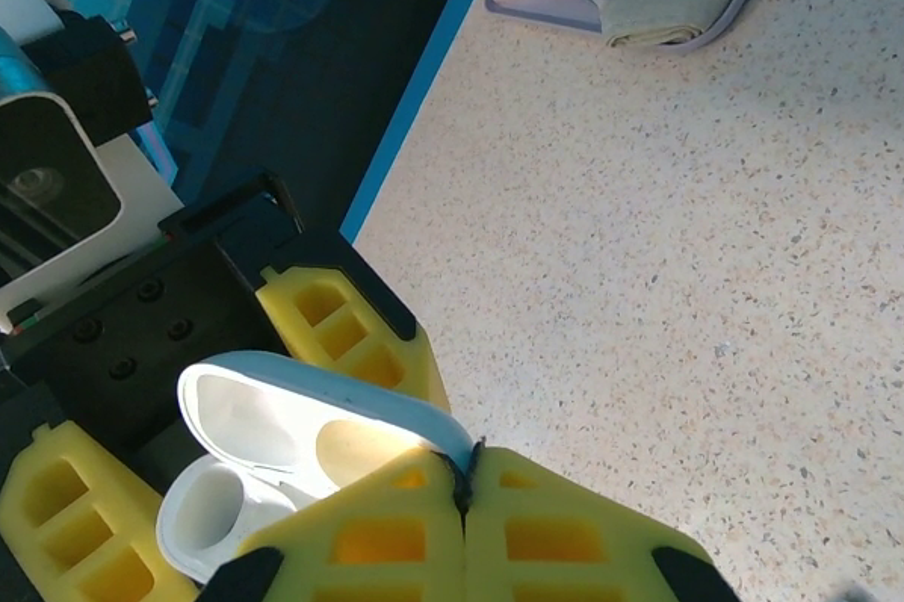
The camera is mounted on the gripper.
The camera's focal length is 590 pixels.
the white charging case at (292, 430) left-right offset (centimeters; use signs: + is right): -3
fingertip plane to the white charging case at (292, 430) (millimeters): 11
